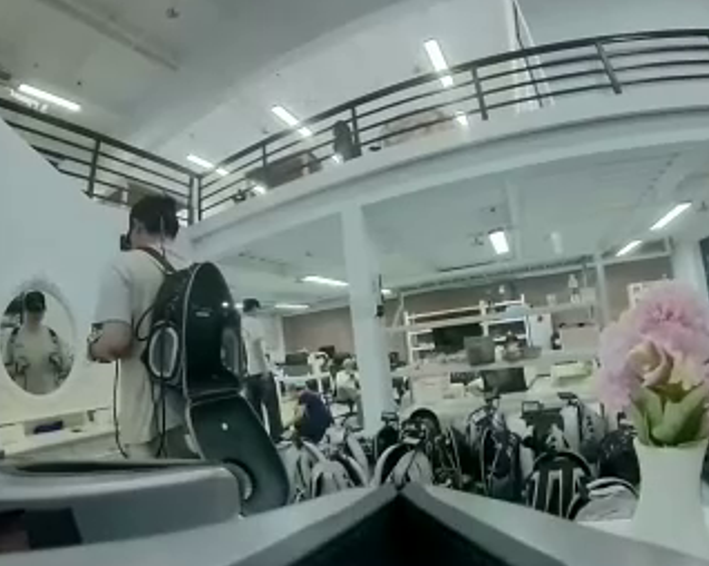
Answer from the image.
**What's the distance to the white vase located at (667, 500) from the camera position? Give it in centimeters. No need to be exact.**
15 cm

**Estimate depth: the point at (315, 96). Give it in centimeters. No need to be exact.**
583 cm

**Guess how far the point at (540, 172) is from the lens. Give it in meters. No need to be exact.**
2.60 m

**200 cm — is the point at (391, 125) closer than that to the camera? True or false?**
False

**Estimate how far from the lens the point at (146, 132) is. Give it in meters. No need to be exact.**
5.42 m

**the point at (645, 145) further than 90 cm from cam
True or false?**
True

